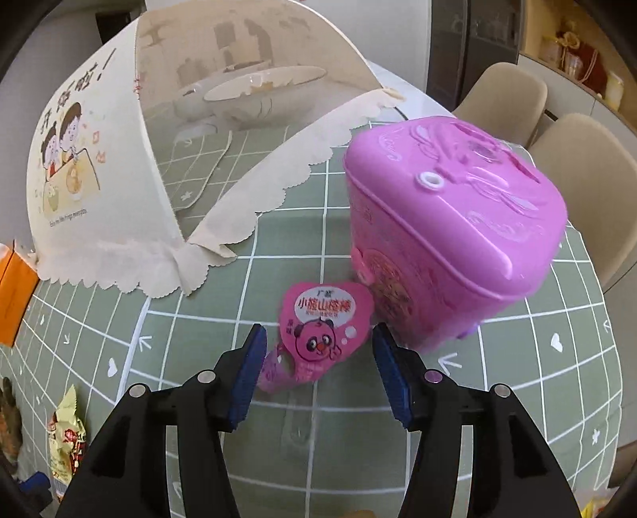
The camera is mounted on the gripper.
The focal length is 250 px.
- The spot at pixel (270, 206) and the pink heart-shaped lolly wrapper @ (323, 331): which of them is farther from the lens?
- the spot at pixel (270, 206)
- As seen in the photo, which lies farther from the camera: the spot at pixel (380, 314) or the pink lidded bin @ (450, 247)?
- the spot at pixel (380, 314)
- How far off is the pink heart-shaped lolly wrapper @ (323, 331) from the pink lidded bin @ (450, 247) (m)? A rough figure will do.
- about 0.06 meters
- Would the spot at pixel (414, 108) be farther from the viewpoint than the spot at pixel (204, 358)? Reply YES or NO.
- YES
